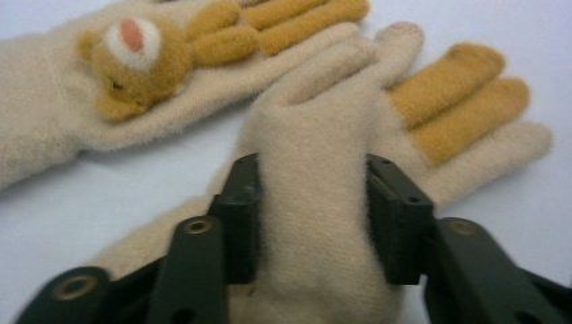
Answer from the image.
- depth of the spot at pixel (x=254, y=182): 8.2 centimetres
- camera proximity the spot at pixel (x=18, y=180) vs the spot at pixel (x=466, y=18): The spot at pixel (x=18, y=180)
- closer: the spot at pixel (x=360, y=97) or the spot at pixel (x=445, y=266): The spot at pixel (x=445, y=266)
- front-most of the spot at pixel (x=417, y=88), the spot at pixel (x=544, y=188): The spot at pixel (x=417, y=88)
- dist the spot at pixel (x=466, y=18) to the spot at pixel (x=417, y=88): 10.6 centimetres
